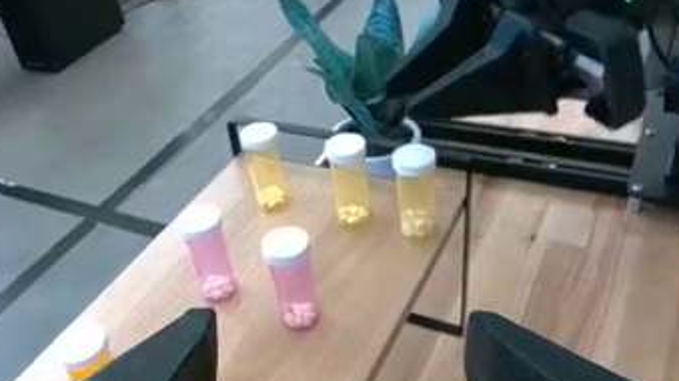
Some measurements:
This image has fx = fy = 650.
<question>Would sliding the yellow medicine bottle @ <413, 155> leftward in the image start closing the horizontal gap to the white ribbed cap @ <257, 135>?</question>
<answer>yes</answer>
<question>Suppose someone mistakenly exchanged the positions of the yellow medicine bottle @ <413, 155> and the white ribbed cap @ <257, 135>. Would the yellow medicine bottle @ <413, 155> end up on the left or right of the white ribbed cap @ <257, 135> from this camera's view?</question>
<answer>left</answer>
